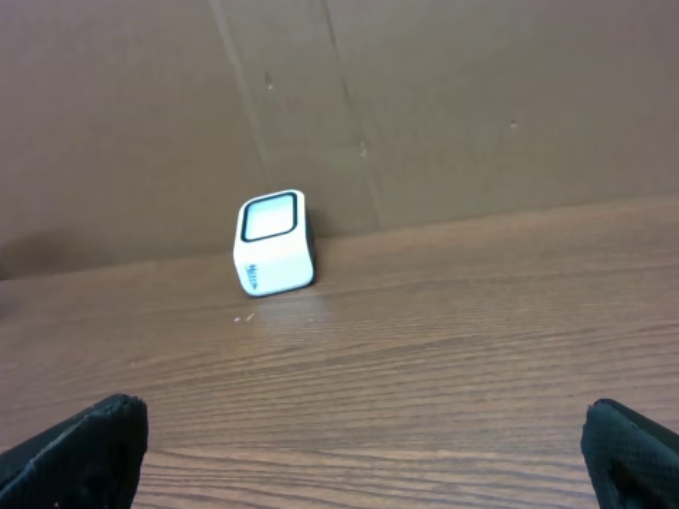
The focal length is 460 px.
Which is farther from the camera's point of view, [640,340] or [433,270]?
[433,270]

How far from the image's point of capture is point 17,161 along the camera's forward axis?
31.18 inches

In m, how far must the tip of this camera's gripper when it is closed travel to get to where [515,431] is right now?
0.241

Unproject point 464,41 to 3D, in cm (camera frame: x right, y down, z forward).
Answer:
(14.3, -24.3, 51.2)

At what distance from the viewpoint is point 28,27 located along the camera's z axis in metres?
0.660

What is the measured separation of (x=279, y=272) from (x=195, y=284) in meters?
0.168

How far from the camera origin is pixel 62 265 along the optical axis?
2.877 ft

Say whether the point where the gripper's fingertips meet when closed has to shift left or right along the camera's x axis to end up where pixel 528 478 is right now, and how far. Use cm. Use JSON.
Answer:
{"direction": "right", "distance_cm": 10.6}

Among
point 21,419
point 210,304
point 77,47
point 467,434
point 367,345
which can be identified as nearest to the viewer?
point 467,434

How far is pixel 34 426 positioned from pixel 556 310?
1.615 feet

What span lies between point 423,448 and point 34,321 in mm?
622

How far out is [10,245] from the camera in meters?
0.892

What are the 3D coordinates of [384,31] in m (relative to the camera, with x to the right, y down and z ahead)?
(0.053, -0.260, 0.531)

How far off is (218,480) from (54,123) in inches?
25.45

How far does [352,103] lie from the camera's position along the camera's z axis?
1.907ft

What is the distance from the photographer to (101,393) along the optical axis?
18.38 inches

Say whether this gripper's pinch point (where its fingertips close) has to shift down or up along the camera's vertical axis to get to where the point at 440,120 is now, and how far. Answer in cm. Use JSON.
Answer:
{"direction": "up", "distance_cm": 20.0}

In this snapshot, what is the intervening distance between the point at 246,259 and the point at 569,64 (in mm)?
426

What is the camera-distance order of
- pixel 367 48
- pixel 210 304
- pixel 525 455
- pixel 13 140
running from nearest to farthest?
pixel 525 455 < pixel 367 48 < pixel 210 304 < pixel 13 140

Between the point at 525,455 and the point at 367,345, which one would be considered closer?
the point at 525,455

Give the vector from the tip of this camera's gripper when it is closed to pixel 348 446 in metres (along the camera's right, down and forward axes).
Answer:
(0.001, 0.100, 0.227)

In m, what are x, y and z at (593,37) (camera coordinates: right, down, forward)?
(0.274, -0.234, 0.474)

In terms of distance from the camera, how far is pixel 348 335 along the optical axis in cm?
44.1

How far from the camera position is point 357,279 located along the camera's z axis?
53.6cm

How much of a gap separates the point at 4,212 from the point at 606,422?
1.016m

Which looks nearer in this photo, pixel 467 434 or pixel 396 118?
pixel 467 434

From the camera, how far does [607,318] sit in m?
0.362
